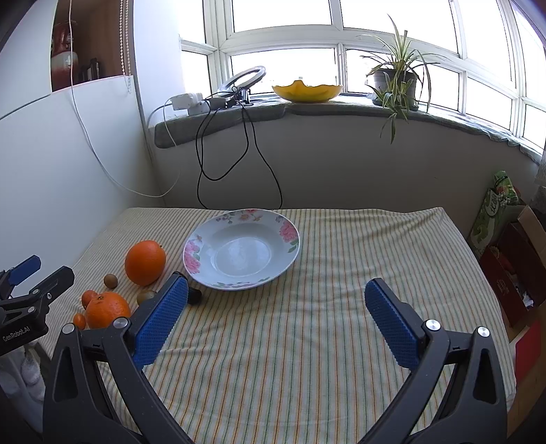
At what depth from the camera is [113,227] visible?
0.435 meters

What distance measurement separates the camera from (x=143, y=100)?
50.8cm

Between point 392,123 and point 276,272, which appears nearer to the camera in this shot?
point 276,272

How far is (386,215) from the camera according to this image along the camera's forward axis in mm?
371

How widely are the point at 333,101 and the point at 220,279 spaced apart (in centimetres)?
52.8

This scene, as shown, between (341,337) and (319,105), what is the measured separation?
484mm

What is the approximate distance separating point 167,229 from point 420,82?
67.3 cm

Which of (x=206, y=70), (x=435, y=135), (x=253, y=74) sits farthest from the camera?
(x=206, y=70)

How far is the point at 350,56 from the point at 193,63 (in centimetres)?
86.4

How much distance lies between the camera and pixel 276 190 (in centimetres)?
60.6

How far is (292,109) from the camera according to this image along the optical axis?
46.8cm

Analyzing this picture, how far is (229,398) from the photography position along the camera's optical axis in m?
0.155

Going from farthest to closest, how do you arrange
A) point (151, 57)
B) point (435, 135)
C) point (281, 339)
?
point (151, 57) > point (435, 135) > point (281, 339)

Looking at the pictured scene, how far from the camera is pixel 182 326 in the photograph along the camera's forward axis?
22.8cm

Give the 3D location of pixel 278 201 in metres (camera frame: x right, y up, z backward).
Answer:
(0.015, 0.059, -0.628)

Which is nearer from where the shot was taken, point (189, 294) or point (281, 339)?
point (281, 339)

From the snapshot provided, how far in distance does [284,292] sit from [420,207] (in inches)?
21.56

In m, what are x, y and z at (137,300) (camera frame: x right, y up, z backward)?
(-0.184, -0.107, -0.235)

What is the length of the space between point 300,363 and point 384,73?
552mm

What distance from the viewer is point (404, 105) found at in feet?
1.086

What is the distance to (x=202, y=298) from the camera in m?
0.269

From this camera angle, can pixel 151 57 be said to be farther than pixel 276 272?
Yes

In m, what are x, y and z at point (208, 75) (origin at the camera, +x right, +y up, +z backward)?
(-0.378, 0.850, -0.998)
